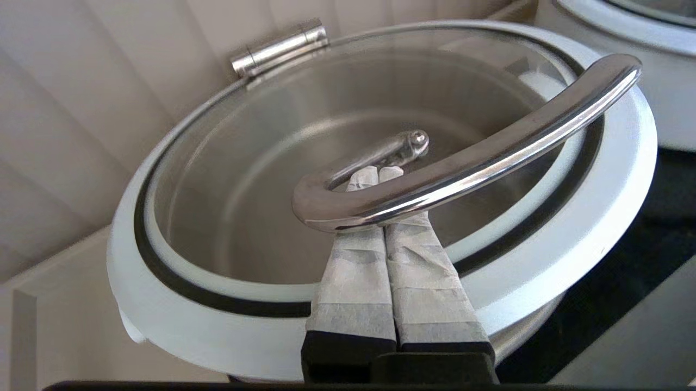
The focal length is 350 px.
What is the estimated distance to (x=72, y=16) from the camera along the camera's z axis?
1.039ft

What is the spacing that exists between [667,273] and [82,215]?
61.2 centimetres

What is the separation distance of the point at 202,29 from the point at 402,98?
0.741 feet

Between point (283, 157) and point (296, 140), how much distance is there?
0.027 metres

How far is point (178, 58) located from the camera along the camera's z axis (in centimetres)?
37.9

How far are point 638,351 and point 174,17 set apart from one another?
509 millimetres

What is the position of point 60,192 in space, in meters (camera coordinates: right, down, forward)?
(-0.329, -0.011, 0.400)

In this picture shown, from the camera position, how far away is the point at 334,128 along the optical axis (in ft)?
1.375

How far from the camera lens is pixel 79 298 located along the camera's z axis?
15.01 inches

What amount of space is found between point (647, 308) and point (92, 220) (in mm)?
585

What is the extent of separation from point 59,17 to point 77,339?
1.009 feet

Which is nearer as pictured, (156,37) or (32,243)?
(156,37)

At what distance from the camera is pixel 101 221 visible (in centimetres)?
44.0

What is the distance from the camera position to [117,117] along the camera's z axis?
1.257 ft

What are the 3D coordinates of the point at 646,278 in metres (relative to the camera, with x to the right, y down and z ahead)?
(0.256, 0.066, 0.300)

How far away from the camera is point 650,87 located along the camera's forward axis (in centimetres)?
32.1

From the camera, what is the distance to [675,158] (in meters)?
0.363

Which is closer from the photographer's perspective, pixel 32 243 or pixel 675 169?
pixel 675 169

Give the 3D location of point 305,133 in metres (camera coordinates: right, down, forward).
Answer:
(-0.051, -0.082, 0.421)

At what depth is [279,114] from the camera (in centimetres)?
39.8
